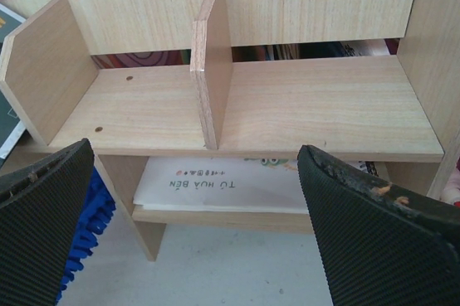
the white booklet at (188, 184) distance to camera - 0.417 m
approach-axis distance from the fingertips to the bookshelf at (392, 111) - 0.110 m
the white booklet at (188, 184) side-to-side offset from the fingertips - left: 0.012 m
